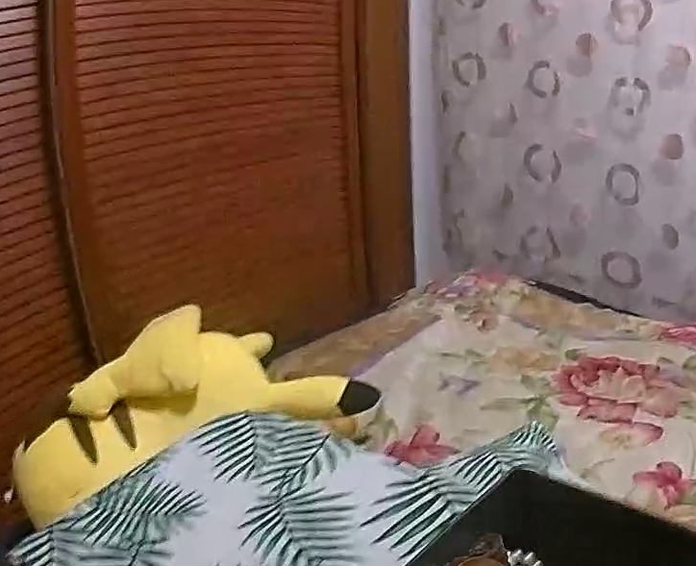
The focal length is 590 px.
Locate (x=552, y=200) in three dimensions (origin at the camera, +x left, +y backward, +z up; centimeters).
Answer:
(-73.7, -211.5, 33.0)

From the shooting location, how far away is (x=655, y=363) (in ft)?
3.64

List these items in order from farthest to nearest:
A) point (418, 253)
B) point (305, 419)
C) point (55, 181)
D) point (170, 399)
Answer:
point (418, 253) > point (55, 181) > point (305, 419) > point (170, 399)

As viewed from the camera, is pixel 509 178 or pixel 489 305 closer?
pixel 489 305

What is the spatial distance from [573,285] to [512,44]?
96.5 cm

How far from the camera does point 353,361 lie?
3.719 feet

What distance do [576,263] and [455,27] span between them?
1065 millimetres

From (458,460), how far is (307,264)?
730 mm

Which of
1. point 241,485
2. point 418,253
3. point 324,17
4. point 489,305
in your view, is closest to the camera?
point 241,485

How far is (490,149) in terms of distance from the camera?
2.23 metres

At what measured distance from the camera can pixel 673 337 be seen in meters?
1.21

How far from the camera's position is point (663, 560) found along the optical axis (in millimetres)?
236

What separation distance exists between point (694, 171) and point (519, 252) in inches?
29.94

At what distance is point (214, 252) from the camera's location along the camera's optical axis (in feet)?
3.85

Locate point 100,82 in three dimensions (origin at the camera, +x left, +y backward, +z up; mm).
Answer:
(434, -925, 365)

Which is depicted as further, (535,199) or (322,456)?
(535,199)

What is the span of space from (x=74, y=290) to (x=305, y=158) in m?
0.58

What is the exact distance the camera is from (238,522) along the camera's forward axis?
14.76 inches

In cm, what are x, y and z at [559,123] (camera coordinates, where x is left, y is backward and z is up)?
(-72.3, -202.1, 61.2)

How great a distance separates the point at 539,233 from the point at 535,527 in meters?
2.02

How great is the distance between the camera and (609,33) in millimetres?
1810

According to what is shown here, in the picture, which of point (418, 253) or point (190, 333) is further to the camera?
point (418, 253)

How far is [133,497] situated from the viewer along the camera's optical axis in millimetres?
419
